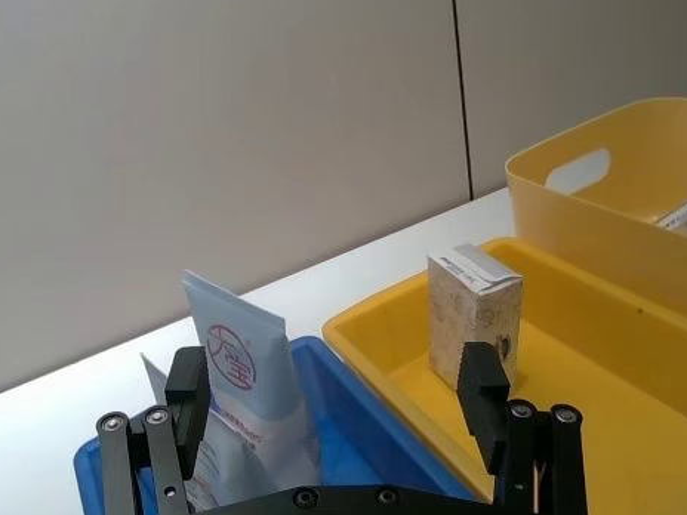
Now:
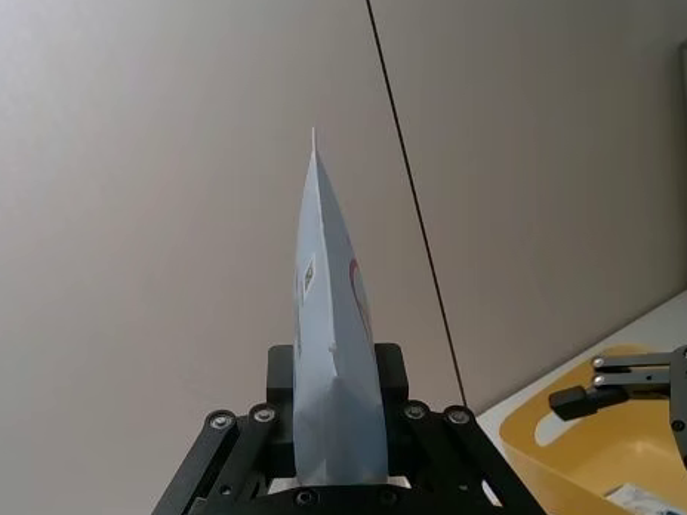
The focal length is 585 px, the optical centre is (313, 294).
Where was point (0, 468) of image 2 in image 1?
out of view
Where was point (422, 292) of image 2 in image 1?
[439, 32]
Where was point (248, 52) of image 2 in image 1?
out of view
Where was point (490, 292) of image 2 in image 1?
[516, 49]
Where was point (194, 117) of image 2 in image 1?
out of view
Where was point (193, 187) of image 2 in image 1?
out of view
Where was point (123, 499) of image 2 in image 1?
[89, 209]
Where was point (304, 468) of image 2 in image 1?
moved
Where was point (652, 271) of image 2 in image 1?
out of view
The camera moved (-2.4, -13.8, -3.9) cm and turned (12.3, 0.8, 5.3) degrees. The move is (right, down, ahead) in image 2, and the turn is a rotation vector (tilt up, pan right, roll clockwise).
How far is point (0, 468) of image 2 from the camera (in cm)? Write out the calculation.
Same point in image 1: out of view, so can't triangulate
Depth by eye ~ 48.6 cm
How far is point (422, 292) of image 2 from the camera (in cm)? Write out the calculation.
Same point in image 1: (439, 32)
Lens distortion: small
Corrected for the turn = (439, 32) rotated by (-12.3, -0.8, -5.3) degrees = (405, 163)
Shift in y = 163 - 292 = -129 px
Pixels from centre = 163 - 294 = -131 px
Depth = (focal length * move down - pixels from centre * move ahead) / shift = (585 * (-13.8) - (-131) * (-3.9)) / (-129) = (-8073 - 510.9) / (-129) = -8583.9 / (-129) = 66.5 cm
